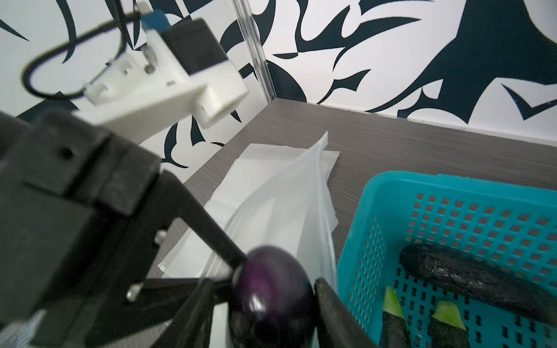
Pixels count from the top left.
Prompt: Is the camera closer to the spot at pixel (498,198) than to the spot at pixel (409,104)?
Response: yes

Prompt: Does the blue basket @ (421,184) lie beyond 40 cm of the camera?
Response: no

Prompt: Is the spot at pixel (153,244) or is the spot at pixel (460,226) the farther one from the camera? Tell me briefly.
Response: The spot at pixel (460,226) is further.

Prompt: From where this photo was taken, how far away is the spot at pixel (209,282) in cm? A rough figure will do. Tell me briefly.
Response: That's 8 cm.

